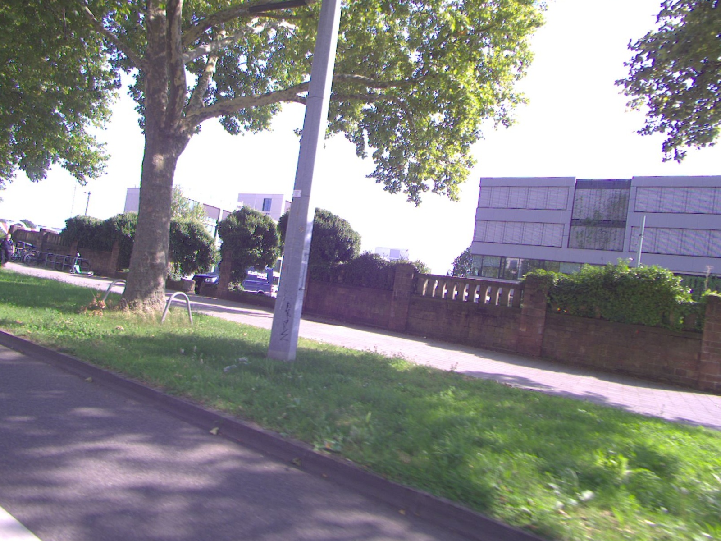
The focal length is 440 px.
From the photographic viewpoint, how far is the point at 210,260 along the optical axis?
25.0 m

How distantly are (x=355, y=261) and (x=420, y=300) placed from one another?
3.24m

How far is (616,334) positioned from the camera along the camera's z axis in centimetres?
1295

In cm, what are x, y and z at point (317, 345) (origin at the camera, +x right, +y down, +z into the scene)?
(-99, 164, 1011)

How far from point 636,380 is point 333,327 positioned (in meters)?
8.95

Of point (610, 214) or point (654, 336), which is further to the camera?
point (610, 214)

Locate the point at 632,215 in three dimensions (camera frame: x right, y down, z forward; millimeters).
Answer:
(26167, -5087, 42913)

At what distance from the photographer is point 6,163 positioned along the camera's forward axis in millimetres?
23323

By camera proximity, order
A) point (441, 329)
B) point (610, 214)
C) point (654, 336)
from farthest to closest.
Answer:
point (610, 214) → point (441, 329) → point (654, 336)

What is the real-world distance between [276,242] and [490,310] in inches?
442

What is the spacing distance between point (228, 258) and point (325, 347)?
1278cm

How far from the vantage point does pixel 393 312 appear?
16.6 metres

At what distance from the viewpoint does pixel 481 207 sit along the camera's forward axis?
166ft

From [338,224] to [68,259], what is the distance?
21057 mm

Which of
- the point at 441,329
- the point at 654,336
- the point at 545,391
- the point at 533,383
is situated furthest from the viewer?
the point at 441,329

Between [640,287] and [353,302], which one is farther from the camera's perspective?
[353,302]

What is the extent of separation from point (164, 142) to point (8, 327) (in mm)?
5208

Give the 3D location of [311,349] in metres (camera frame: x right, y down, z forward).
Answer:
(-1.04, 1.59, 9.28)

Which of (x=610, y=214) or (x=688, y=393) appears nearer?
(x=688, y=393)

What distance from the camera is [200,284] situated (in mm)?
22010

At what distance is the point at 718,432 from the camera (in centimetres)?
674

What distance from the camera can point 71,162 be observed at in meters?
21.9

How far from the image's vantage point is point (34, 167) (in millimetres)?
22142
